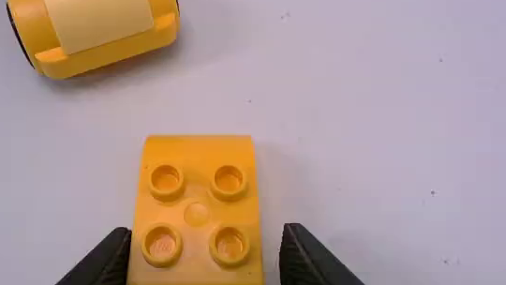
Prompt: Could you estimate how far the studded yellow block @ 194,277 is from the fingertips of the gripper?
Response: roughly 0.5 in

